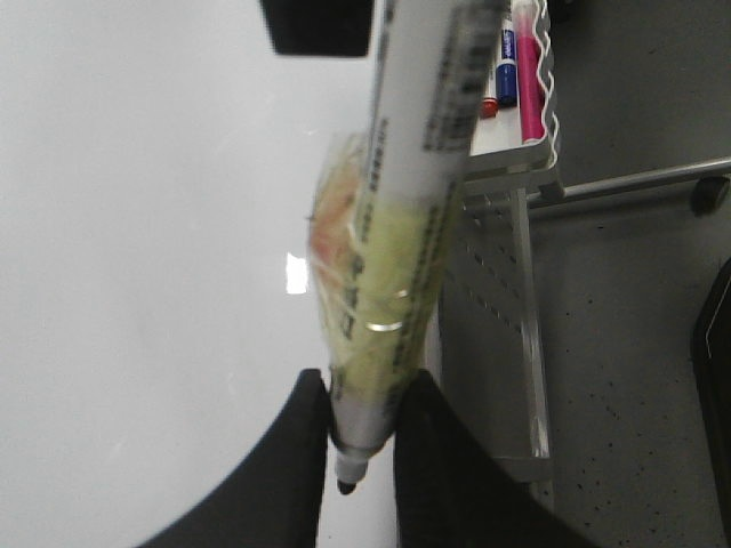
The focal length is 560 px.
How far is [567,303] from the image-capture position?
1.06 metres

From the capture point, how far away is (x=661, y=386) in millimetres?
945

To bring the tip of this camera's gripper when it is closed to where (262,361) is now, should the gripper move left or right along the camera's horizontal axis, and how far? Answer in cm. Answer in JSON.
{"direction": "left", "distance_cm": 3.9}

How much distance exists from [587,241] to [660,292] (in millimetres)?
157

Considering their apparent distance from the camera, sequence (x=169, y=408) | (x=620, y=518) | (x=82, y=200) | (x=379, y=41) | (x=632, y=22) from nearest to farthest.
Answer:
1. (x=379, y=41)
2. (x=169, y=408)
3. (x=82, y=200)
4. (x=620, y=518)
5. (x=632, y=22)

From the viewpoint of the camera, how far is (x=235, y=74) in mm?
254

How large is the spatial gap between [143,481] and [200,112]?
0.15m

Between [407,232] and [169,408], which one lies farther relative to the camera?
[169,408]

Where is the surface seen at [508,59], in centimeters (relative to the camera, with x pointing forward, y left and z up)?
(44.9, -11.3, 15.2)

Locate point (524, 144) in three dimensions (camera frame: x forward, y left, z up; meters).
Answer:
(0.419, -0.118, 0.079)

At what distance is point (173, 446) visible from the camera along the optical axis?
0.646 feet

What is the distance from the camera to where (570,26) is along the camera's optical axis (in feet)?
4.16

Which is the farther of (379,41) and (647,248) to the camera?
(647,248)

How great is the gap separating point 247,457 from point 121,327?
0.15 meters

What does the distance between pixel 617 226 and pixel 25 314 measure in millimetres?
1063

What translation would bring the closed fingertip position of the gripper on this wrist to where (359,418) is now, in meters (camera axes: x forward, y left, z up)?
(-0.008, 0.001, 0.001)

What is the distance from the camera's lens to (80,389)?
20.0cm

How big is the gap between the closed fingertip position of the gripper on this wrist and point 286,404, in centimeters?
2.5

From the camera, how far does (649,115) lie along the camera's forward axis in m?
1.13

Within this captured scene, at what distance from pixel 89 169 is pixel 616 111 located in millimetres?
1151

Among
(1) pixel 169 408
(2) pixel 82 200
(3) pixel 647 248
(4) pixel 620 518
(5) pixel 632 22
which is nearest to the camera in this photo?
(1) pixel 169 408

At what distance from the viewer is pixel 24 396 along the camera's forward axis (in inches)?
7.72

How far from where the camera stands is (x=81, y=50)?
246 mm

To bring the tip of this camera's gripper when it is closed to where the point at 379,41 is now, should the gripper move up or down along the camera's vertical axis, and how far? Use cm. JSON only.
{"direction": "up", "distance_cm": 6.0}

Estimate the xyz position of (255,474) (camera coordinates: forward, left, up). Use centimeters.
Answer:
(7.5, 1.5, -3.0)

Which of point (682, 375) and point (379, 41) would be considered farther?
point (682, 375)

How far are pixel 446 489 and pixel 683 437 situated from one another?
3.279 ft
